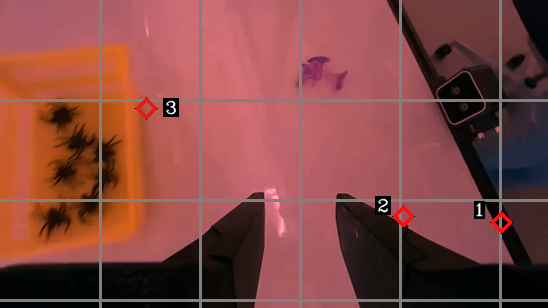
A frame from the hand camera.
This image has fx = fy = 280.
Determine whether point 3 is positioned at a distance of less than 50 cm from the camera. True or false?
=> true
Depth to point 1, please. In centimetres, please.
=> approx. 26.9 cm
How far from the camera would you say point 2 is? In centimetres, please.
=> approx. 26.2 cm
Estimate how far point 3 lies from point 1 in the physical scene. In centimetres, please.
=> approx. 36.3 cm
